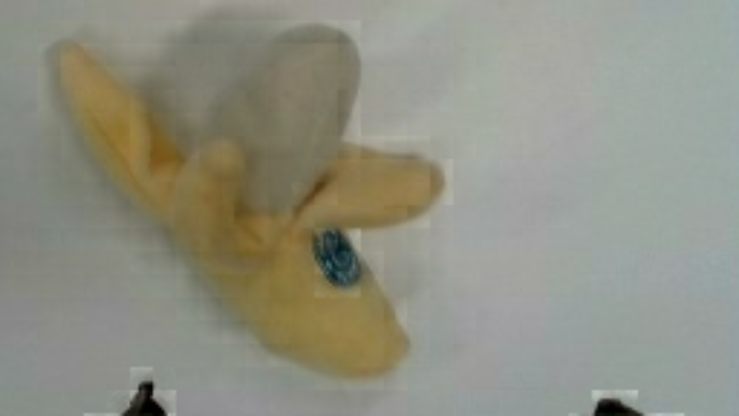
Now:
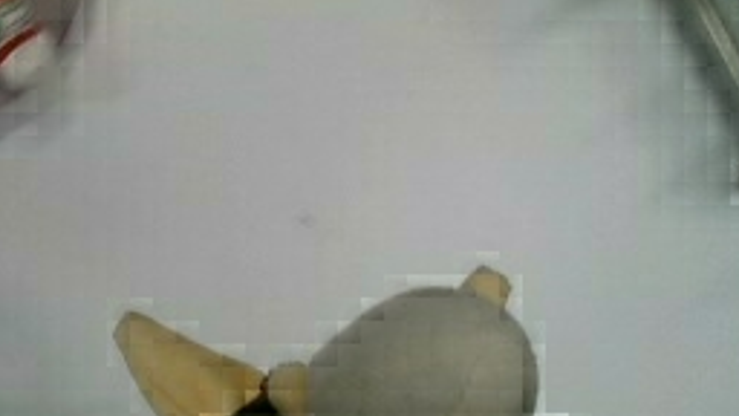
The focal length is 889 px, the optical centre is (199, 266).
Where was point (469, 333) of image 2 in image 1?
moved
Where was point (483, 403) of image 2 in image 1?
moved
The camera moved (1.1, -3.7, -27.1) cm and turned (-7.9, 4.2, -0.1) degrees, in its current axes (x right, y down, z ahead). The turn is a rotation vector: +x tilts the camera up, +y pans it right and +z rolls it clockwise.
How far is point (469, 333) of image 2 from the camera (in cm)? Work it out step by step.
Match in image 1: it moved, so can't triangulate
Depth ≈ 14.4 cm
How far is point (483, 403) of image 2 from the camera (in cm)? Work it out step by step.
Match in image 1: it moved, so can't triangulate
Depth ≈ 13.9 cm
